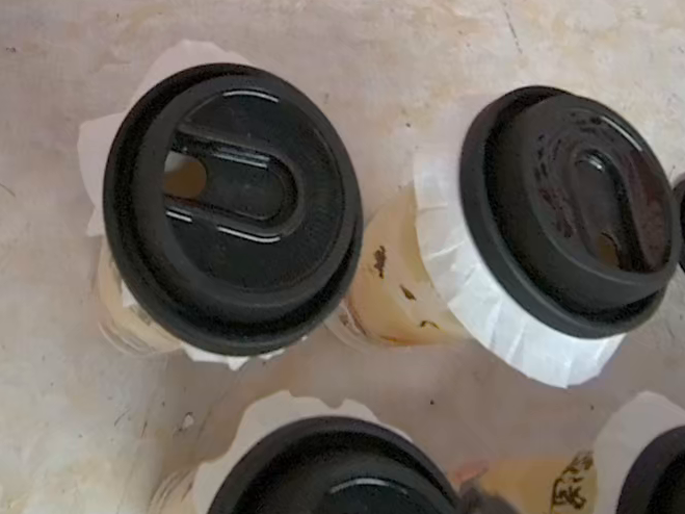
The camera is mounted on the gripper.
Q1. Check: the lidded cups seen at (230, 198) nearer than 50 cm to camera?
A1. Yes.

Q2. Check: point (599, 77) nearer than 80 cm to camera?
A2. Yes.

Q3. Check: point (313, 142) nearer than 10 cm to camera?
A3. No.

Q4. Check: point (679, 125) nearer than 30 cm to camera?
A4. No.

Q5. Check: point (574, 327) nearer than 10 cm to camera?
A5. No.

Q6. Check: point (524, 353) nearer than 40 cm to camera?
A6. Yes.

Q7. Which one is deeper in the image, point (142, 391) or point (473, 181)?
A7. Point (142, 391).

